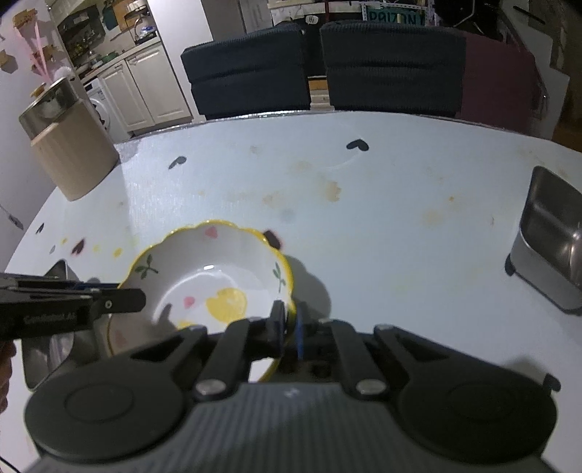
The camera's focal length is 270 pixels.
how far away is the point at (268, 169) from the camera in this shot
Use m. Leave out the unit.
0.317

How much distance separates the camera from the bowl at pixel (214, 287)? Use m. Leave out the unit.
0.204

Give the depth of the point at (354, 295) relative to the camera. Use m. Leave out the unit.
0.206

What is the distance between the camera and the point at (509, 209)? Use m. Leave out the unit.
0.222

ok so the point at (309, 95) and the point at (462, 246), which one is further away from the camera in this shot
point at (309, 95)

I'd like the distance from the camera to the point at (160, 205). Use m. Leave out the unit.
0.318

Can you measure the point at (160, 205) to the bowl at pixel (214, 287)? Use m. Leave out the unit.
0.179

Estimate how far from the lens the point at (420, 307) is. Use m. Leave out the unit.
0.189

